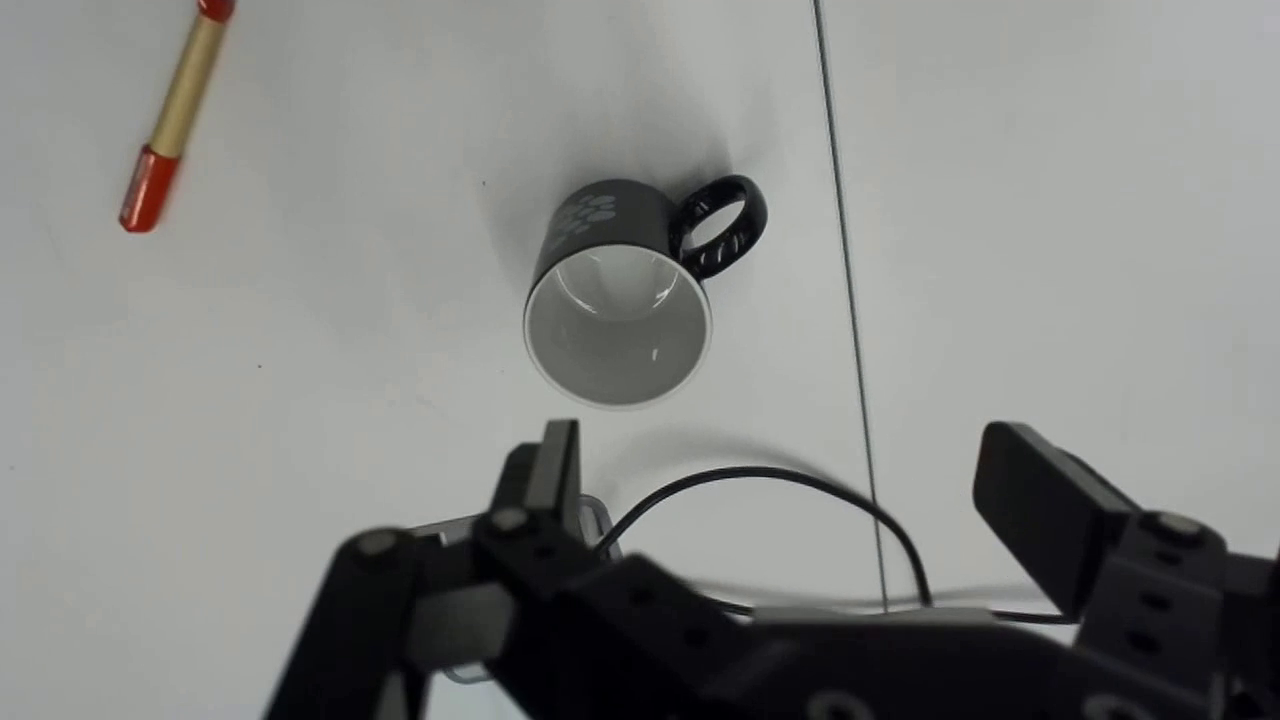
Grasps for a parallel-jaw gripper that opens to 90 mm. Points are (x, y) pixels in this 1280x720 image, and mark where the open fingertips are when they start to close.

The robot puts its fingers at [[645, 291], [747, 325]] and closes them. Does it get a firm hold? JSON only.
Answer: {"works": true}

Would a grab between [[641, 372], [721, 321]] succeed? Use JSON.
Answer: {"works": false, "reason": "finger_hits_object"}

